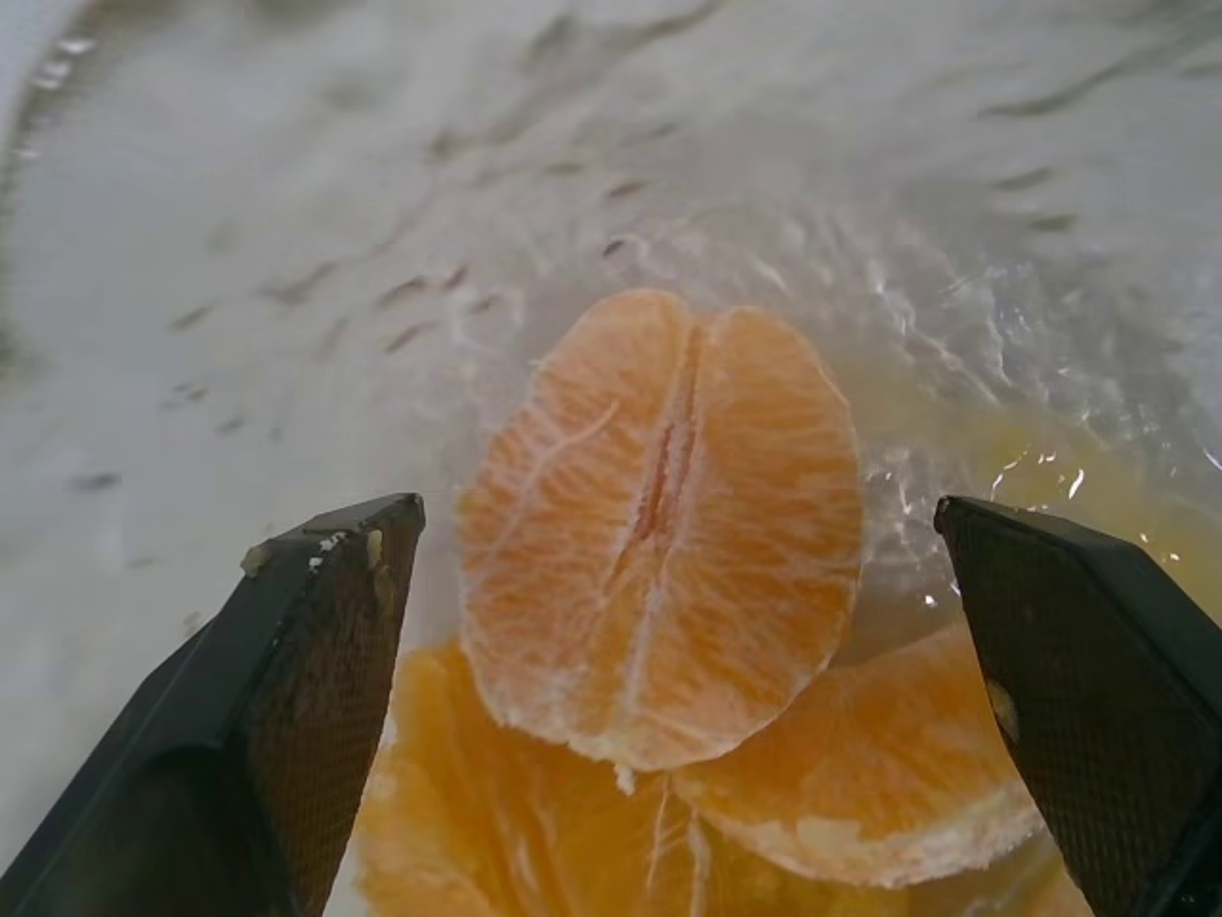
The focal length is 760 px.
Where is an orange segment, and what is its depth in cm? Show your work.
Pixel: (659, 516)
Edge pixels: (617, 761), (699, 316)
Span in the image = sqrt((699 - 617)^2 + (761 - 316)^2) = 452 px
Physical span: about 6.0 cm
Depth = focal length * physical span / span in the image = 760 * 6.0 / 452 = 10.1 cm
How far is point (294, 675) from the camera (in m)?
0.06
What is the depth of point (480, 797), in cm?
10.9
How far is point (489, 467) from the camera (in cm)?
10.7
